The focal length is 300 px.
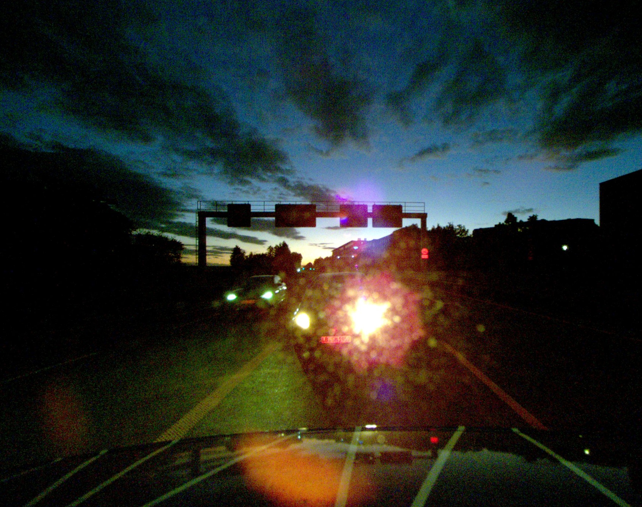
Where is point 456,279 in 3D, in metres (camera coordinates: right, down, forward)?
(7.94, 1.51, 17.09)

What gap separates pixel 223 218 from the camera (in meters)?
31.1

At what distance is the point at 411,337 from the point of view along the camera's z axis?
6.89 m

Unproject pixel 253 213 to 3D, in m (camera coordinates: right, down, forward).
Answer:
(-6.33, -3.75, 30.32)

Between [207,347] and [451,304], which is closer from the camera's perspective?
[207,347]

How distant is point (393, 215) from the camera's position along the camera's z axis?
95.7ft

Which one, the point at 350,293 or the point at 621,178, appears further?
the point at 621,178

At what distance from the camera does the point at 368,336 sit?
4.88 m

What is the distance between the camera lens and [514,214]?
193 ft

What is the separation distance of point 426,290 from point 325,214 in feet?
45.2

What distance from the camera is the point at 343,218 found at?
1182 inches

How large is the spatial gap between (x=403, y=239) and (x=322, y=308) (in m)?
73.5

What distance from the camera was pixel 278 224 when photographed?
3100 centimetres

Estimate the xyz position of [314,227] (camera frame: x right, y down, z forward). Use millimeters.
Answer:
(-565, -2551, 30676)

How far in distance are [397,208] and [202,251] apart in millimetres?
19248

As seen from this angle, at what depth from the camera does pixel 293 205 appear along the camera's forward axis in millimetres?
30136

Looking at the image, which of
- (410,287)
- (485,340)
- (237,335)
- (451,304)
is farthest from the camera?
(410,287)

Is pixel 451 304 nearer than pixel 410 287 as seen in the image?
Yes

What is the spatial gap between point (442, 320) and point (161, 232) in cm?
2609

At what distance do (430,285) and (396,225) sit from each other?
8.45 metres

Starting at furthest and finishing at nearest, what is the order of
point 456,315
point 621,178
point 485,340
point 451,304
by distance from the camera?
1. point 621,178
2. point 451,304
3. point 456,315
4. point 485,340

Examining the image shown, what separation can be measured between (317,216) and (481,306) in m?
20.5

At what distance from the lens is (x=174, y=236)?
28.5 meters
